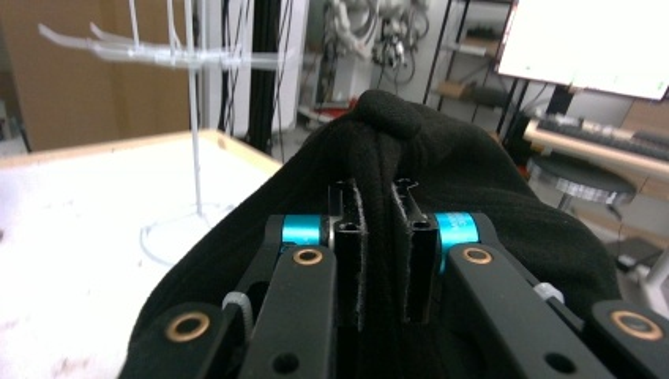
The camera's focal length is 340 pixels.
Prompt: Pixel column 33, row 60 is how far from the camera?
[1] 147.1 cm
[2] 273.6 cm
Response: 1

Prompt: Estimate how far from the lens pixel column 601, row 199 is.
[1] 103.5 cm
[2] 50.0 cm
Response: 1

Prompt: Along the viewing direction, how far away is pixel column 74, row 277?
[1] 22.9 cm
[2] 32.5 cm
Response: 2

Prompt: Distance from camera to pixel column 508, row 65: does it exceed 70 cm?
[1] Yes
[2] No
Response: 1

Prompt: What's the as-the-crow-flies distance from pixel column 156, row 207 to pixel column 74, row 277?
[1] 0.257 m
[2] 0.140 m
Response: 2

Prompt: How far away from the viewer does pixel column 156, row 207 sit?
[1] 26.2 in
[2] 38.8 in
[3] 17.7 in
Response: 3

